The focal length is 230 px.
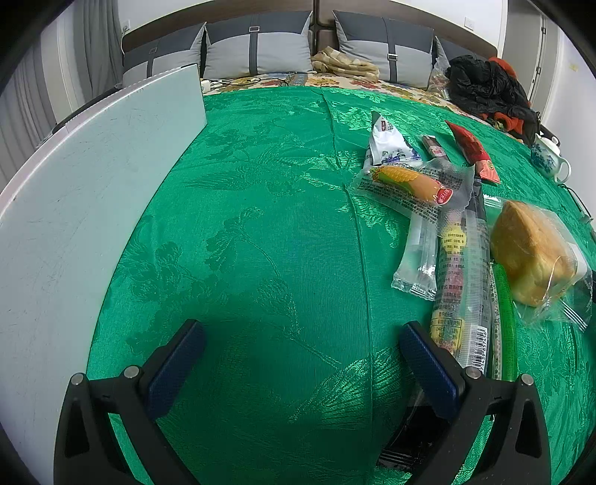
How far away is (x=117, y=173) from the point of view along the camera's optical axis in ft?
0.405

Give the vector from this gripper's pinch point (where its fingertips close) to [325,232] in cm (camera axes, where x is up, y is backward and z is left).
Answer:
(5.0, -2.1, -1.7)

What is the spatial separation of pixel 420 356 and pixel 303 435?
6.3 centimetres

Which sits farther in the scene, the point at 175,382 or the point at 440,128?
the point at 440,128

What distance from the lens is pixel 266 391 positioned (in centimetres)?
9.4

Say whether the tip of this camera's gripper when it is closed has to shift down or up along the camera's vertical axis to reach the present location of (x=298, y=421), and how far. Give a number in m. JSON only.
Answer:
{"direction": "down", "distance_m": 0.040}

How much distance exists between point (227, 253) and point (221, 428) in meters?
0.102

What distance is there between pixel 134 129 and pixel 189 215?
0.307ft

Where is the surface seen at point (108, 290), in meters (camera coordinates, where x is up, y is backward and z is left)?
(-0.024, -0.121, 0.138)

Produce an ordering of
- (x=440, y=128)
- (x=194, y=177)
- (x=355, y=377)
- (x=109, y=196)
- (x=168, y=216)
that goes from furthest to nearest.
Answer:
1. (x=440, y=128)
2. (x=194, y=177)
3. (x=168, y=216)
4. (x=109, y=196)
5. (x=355, y=377)

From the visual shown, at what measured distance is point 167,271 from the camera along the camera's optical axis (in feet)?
0.434

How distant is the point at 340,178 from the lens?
0.617 feet

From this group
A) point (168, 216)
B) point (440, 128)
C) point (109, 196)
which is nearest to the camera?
point (109, 196)

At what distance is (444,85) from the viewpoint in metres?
0.775

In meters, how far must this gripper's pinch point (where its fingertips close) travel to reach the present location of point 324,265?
0.033

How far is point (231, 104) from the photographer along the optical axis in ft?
1.088

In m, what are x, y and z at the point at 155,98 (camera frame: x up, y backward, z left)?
(0.149, -0.145, 0.136)

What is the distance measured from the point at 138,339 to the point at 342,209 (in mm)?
163

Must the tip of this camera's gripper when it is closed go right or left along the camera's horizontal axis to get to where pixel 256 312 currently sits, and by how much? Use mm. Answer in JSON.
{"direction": "left", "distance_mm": 23}

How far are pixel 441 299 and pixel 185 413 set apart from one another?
0.494 ft

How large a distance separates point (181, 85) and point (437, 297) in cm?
31.3

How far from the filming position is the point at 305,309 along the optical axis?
0.393 ft

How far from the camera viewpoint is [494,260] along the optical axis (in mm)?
131

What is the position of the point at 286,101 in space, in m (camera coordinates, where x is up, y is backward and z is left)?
(0.263, -0.327, 0.024)

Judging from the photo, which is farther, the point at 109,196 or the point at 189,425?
the point at 109,196

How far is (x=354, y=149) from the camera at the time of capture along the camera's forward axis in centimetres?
22.1
